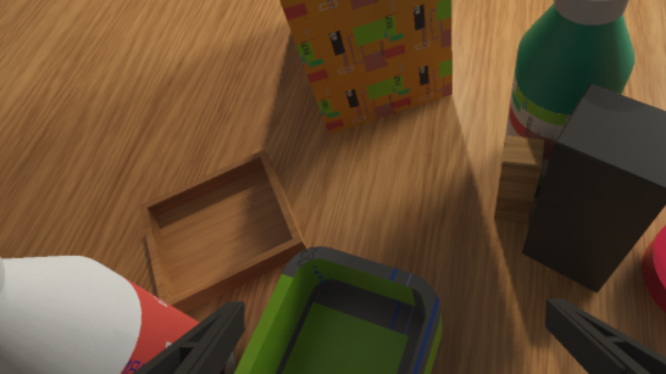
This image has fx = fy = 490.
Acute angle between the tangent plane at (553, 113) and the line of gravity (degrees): 1
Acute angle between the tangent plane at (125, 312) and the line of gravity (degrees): 0
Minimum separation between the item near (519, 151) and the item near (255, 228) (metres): 0.117
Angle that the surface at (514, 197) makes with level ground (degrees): 90
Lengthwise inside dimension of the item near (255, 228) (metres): 0.080
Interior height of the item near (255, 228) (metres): 0.013
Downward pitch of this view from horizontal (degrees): 58
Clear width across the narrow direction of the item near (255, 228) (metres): 0.068
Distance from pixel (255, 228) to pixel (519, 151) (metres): 0.173
